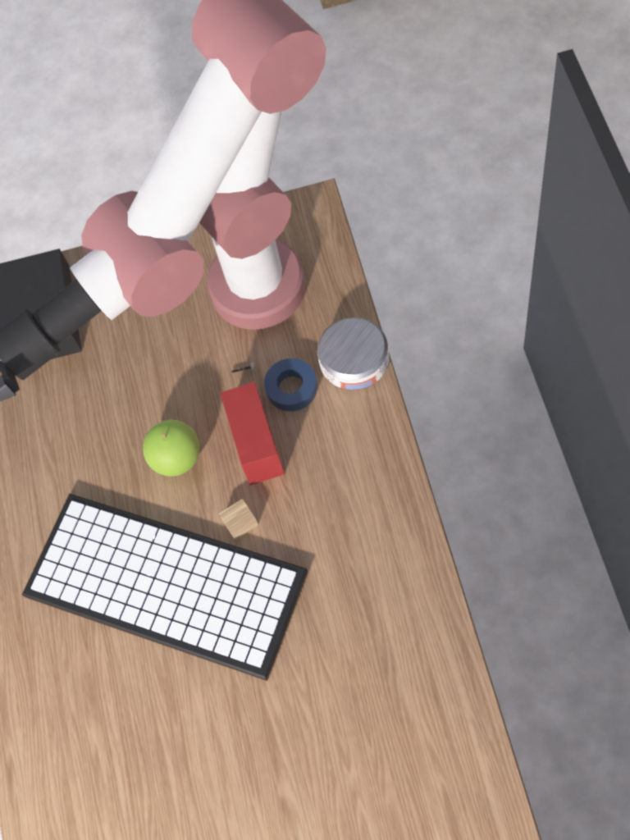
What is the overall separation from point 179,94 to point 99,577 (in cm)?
145.5

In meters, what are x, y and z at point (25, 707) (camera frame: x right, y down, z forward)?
(-0.318, 0.316, 1.257)

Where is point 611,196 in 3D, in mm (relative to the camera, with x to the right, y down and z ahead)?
(352, -266, 1358)

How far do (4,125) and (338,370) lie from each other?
4.733ft

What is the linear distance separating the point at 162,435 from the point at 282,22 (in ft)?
1.574

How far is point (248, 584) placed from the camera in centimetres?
127.1

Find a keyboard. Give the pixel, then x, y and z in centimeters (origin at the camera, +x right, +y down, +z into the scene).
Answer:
[167,585], at (-16.5, 18.5, 128.2)

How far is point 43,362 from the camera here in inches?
48.09

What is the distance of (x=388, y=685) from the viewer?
1.224 metres

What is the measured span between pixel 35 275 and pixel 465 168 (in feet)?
3.659

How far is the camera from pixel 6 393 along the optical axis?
3.847 feet

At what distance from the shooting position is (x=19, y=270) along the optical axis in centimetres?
145.7

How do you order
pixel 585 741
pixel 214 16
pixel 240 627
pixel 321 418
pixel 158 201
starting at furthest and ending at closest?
1. pixel 585 741
2. pixel 321 418
3. pixel 240 627
4. pixel 158 201
5. pixel 214 16

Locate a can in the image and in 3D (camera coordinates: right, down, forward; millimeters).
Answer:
[353,353], at (45, -80, 1360)

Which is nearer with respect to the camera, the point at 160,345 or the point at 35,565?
the point at 35,565

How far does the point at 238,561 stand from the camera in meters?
1.284

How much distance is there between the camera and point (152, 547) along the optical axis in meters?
1.302

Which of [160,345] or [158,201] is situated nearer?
[158,201]

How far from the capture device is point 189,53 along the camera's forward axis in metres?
2.504
